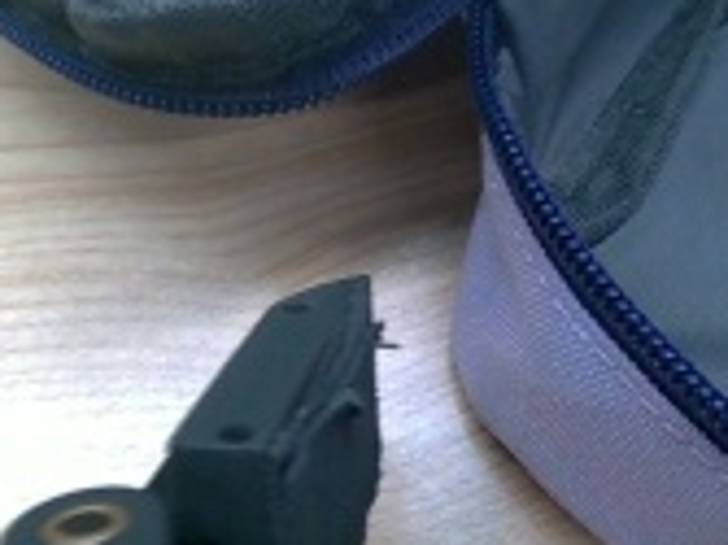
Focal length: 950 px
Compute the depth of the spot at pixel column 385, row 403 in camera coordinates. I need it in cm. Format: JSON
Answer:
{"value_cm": 13.2}
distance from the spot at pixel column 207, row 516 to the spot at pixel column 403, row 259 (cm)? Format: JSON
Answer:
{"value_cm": 7.5}
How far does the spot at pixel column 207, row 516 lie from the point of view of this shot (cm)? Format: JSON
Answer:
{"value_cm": 7.1}
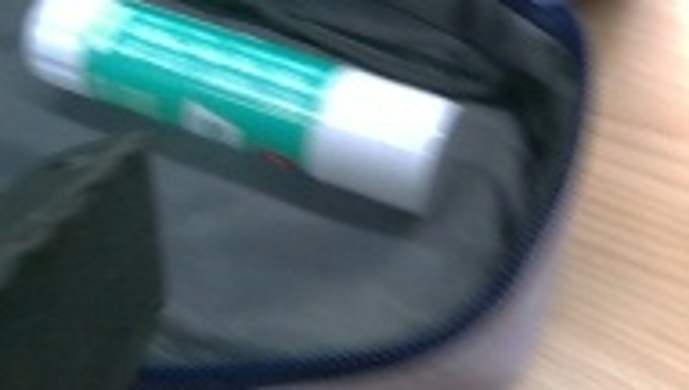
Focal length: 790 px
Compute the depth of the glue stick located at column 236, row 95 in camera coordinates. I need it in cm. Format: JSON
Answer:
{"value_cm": 17.1}
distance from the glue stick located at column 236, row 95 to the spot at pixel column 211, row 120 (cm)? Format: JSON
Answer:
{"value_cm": 0.9}
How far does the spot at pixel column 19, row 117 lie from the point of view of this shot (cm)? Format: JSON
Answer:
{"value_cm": 19.4}
